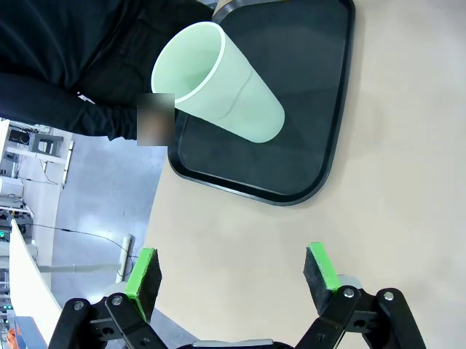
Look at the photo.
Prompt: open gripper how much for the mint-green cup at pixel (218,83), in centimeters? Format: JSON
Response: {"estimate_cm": 7.1}

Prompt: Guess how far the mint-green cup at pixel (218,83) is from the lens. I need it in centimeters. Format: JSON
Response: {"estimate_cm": 21.1}

